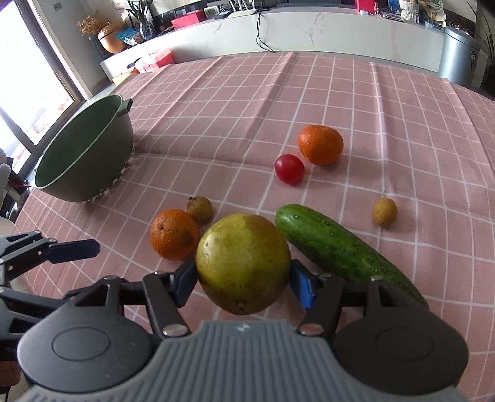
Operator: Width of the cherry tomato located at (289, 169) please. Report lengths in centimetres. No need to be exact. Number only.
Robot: 3
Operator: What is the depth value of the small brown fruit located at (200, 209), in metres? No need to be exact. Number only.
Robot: 0.22
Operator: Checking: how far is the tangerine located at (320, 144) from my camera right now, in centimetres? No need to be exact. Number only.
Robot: 21
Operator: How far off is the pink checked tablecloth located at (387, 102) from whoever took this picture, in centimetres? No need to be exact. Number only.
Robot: 27
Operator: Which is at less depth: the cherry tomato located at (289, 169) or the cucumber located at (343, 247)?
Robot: cucumber
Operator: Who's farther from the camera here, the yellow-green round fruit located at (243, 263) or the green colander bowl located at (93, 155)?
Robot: green colander bowl
